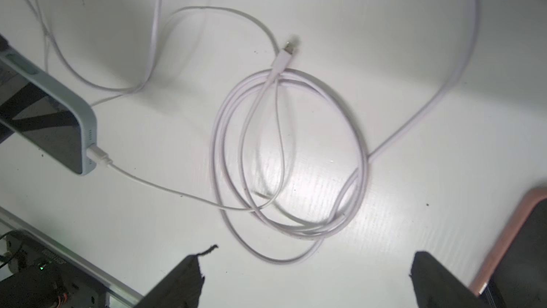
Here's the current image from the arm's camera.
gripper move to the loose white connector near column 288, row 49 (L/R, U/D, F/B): Left by 2 cm, up by 5 cm and forward by 15 cm
